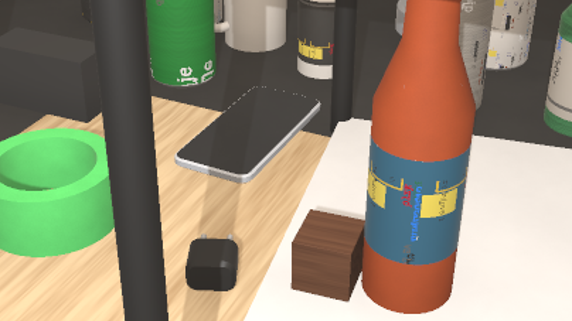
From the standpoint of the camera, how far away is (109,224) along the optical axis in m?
0.651

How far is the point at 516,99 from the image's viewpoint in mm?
844

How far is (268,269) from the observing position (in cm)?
59.9

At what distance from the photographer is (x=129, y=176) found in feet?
1.103

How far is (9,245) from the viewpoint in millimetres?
628

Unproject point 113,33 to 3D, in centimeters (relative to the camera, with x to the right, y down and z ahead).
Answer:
(-6.1, -4.5, 30.4)

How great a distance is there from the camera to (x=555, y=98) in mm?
781

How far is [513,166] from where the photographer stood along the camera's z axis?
715mm

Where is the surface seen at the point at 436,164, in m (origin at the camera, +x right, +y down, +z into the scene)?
(0.087, 0.002, 0.503)

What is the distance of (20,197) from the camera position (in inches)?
23.95

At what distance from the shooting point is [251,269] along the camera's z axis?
0.619 meters
